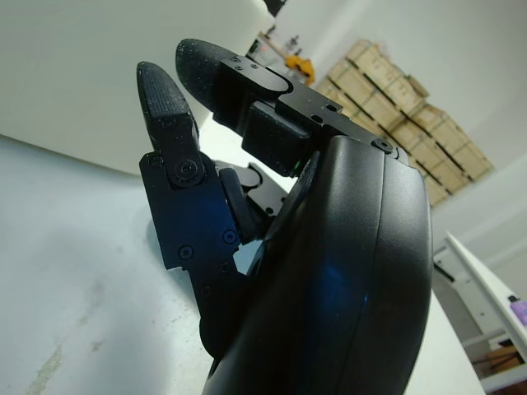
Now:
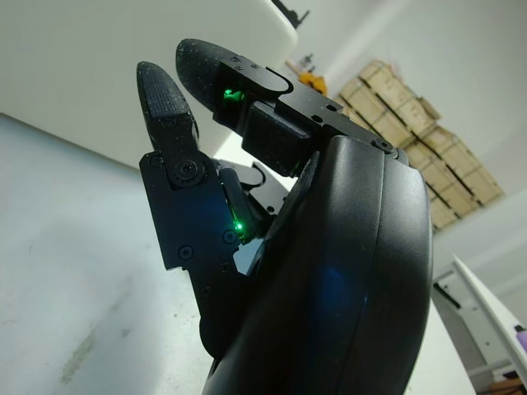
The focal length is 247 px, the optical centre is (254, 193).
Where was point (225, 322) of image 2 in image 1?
on the gripper
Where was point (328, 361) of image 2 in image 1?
on the gripper
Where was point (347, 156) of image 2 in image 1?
on the gripper
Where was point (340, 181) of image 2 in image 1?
on the gripper
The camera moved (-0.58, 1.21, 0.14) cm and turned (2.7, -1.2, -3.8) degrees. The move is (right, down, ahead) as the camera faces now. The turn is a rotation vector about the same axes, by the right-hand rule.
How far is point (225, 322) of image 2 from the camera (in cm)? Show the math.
In image 1: it moves with the camera, so can't triangulate
Depth ≈ 7.0 cm
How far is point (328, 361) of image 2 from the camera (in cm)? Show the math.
In image 1: it moves with the camera, so can't triangulate
Depth ≈ 4.7 cm
